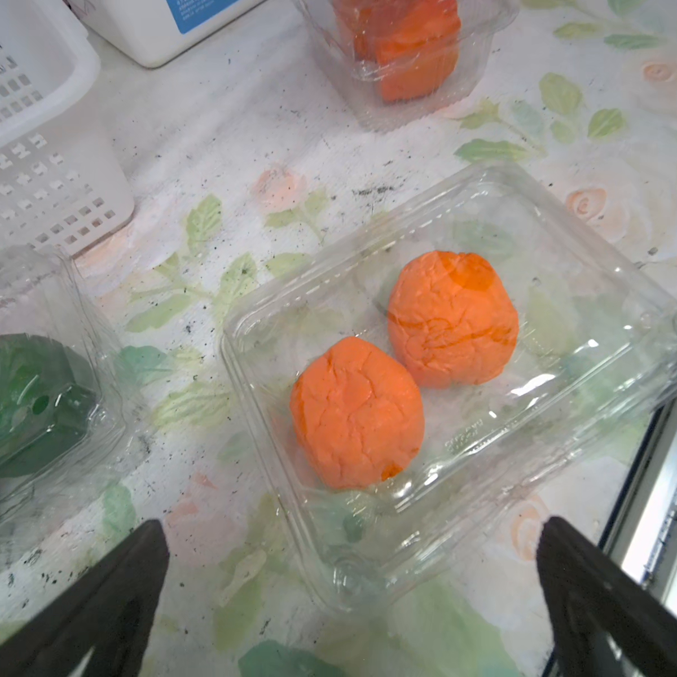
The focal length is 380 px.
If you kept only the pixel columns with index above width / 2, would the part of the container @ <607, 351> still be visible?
yes

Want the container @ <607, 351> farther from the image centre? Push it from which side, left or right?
left

